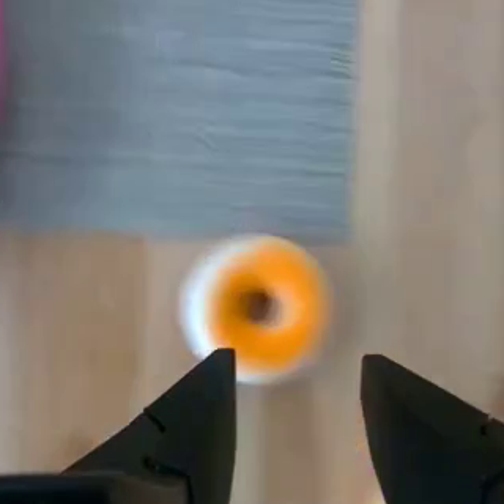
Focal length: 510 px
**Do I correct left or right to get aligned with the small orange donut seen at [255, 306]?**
left

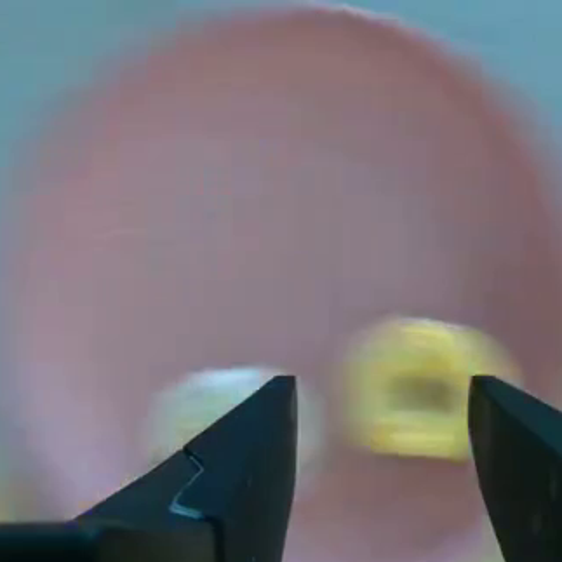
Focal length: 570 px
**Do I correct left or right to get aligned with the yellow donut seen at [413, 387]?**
right

